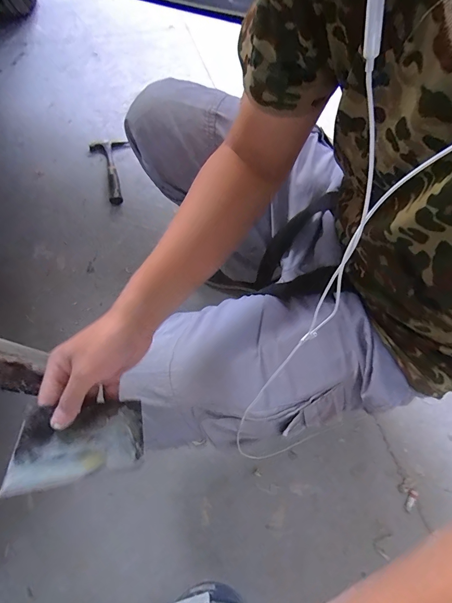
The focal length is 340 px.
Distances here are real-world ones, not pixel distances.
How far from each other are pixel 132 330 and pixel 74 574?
0.513 m

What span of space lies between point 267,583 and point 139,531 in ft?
0.765

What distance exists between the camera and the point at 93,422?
360 mm

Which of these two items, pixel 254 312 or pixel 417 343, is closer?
pixel 417 343

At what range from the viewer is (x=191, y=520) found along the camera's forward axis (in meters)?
0.608

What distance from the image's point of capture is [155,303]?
36.0 centimetres

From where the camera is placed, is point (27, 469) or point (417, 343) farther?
point (417, 343)

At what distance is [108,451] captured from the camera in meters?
0.357

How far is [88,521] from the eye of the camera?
2.022ft

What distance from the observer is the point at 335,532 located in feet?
1.991

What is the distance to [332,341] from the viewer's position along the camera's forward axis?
42.0 cm

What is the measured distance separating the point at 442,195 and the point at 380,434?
61.8 cm

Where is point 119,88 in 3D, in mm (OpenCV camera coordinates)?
(-373, -747, 1221)

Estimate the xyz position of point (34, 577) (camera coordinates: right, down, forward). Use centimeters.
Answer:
(-32.5, 46.7, 56.8)

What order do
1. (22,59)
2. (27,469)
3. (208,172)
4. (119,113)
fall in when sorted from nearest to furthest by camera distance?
(27,469) → (208,172) → (119,113) → (22,59)

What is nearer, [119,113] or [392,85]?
[392,85]

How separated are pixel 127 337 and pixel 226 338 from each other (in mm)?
142

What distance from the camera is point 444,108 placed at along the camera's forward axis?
0.635ft

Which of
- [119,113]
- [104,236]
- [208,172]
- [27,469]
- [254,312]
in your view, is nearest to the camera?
[27,469]

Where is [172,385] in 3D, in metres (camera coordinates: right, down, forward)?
(-0.068, 0.108, 0.439)

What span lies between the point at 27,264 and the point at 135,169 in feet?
1.386

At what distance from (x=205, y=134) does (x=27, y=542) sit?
74.3 cm

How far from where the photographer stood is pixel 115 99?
1.168 m
